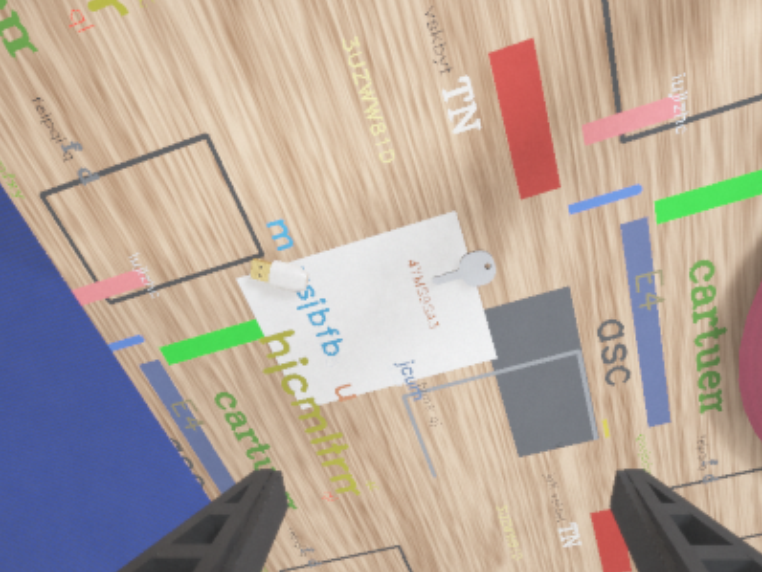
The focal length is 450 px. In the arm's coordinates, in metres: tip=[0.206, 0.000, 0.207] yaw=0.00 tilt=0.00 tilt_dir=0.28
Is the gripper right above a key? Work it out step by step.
Key: pixel (471, 270)
Spot straight below the gripper: (444, 283)
Error right in the picture ≈ 0.017 m
Error up in the picture ≈ 0.009 m
Picture right, in the arm's axes = (cos(yaw), sin(yaw)) = (cos(0.00), sin(0.00)) = (1.000, 0.000)
Picture up, in the arm's axes = (-sin(yaw), cos(yaw)) = (0.000, 1.000)
Move = error right × picture right + error up × picture up = 0.017 × (1.000, 0.000) + 0.009 × (0.000, 1.000) = (0.017, 0.009) m
Goal = tip + move = (0.206, 0.000) + (0.017, 0.009) = (0.223, 0.009) m
Length of the move = √(0.017² + 0.009²) = 0.019 m
Lined up (within 0.02 m)? 0.019 < 0.02, so yes
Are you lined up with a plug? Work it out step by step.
Plug: pixel (280, 274)
Spot straight below the gripper: (444, 283)
Error right in the picture ≈ -0.099 m
Error up in the picture ≈ 0.010 m
Picture right, in the arm's axes = (cos(yaw), sin(yaw)) = (cos(0.00), sin(0.00)) = (1.000, 0.000)
Picture up, in the arm's axes = (-sin(yaw), cos(yaw)) = (0.000, 1.000)
Move = error right × picture right + error up × picture up = -0.099 × (1.000, 0.000) + 0.010 × (0.000, 1.000) = (-0.099, 0.010) m
Goal = tip + move = (0.206, 0.000) + (-0.099, 0.010) = (0.107, 0.010) m
Length of the move = √((-0.099)² + 0.010²) = 0.100 m
Lined up (within 0.02 m)? 0.100 ≥ 0.02, so no
